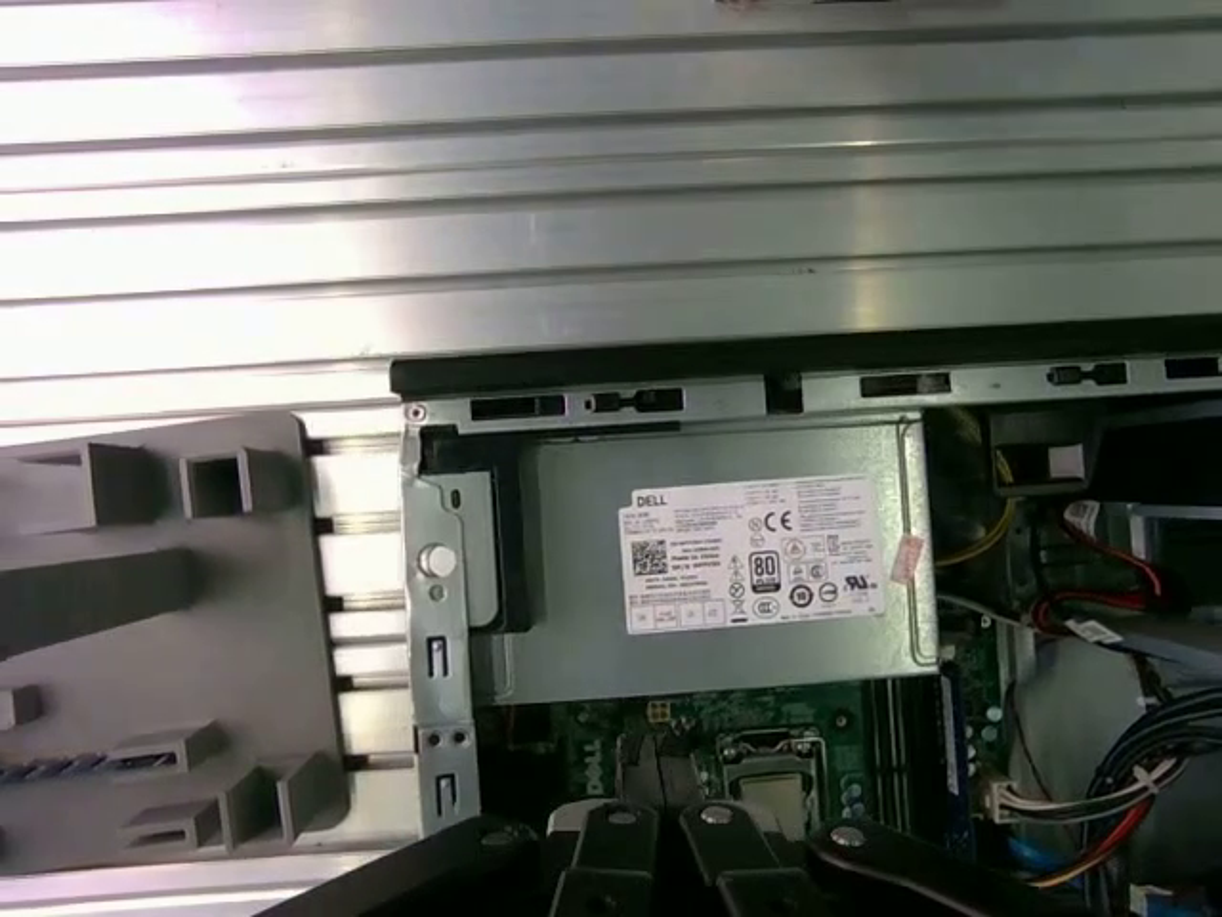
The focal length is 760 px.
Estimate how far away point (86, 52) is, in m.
0.39
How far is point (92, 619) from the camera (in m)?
0.30
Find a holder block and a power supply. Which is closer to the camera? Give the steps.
Holder block: at (193, 652), depth ≈ 37.0 cm
Power supply: at (705, 575), depth ≈ 22.5 cm
Comparison: 22.5 < 37.0
Closer: power supply
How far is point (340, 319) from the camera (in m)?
0.38
